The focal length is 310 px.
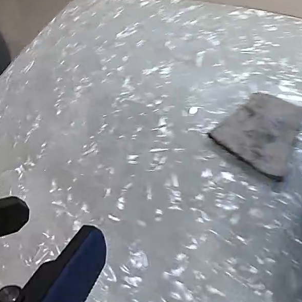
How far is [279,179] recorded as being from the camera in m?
0.285

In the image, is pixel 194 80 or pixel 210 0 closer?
pixel 194 80

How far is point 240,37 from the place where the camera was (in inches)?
16.55

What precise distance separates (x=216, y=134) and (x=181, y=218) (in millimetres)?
97

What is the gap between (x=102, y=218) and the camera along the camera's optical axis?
1.034ft

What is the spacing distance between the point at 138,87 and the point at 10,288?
0.347 m

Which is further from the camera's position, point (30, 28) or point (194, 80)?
point (30, 28)

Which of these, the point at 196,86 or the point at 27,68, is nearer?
the point at 196,86

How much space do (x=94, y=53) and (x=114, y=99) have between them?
0.111 m

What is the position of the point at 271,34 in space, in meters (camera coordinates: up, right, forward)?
(0.173, 0.171, 0.413)

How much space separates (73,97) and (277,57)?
0.285m

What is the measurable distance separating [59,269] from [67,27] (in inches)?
20.52

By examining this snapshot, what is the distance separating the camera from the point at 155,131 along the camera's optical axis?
359mm

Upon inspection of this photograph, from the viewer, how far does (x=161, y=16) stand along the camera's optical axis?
484 mm

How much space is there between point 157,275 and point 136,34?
35.5 cm

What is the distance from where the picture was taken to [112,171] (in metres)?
0.343

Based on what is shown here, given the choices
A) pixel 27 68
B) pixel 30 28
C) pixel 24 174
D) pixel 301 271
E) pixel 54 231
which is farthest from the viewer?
pixel 30 28

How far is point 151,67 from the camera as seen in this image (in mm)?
419

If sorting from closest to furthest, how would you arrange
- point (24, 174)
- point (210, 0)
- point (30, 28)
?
point (24, 174)
point (210, 0)
point (30, 28)

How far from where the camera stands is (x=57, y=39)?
511mm

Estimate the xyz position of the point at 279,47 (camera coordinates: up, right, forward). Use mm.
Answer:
(147, 175, 395)

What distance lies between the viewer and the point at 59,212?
1.085ft

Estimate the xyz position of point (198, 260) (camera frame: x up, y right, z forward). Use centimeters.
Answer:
(-10.0, 3.9, 27.2)
